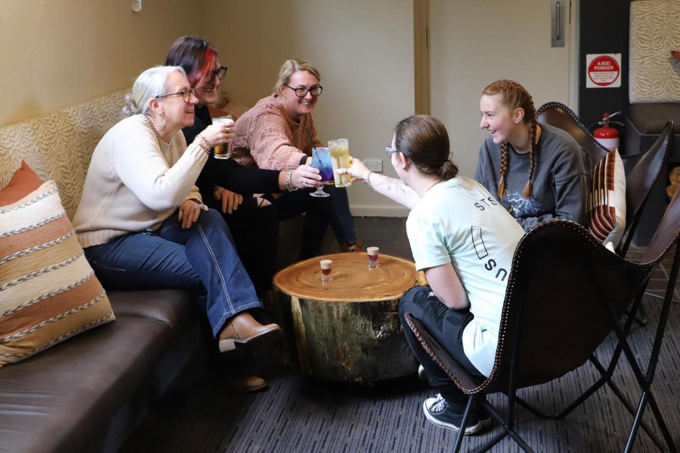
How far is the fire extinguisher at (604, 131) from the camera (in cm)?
422.3
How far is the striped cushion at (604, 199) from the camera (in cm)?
276.8
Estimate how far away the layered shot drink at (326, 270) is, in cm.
263.3
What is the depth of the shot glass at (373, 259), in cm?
275.2
